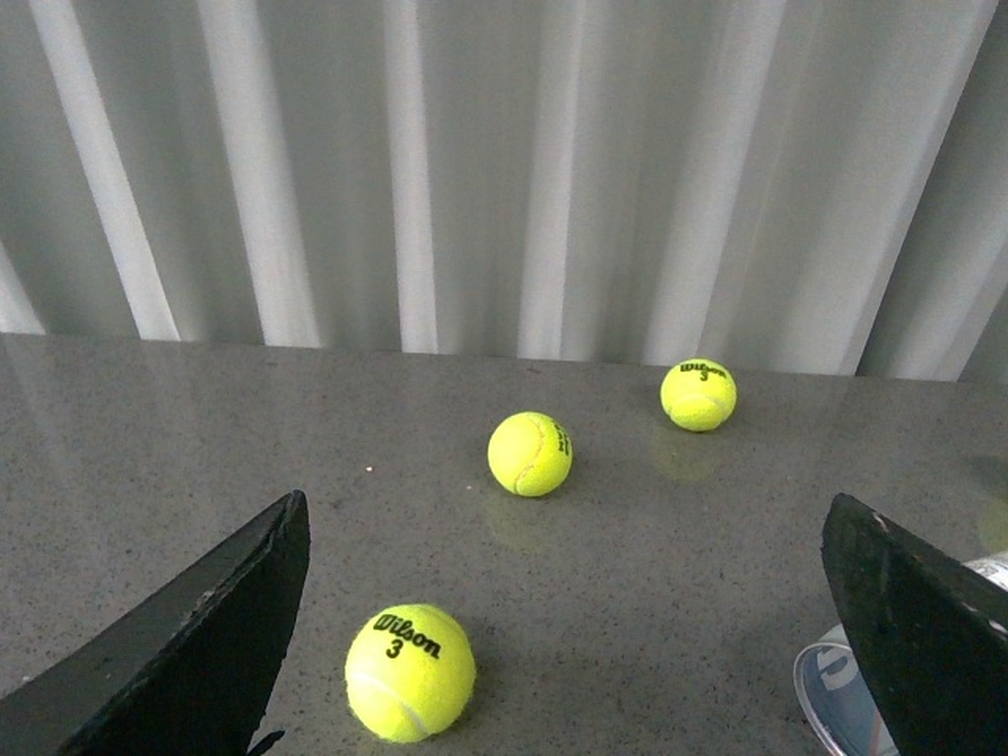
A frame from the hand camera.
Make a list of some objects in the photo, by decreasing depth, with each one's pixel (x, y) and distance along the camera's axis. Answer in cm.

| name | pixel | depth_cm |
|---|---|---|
| yellow tennis ball | [700, 394] | 57.3 |
| yellow tennis ball | [529, 454] | 47.4 |
| yellow tennis ball | [410, 671] | 30.7 |

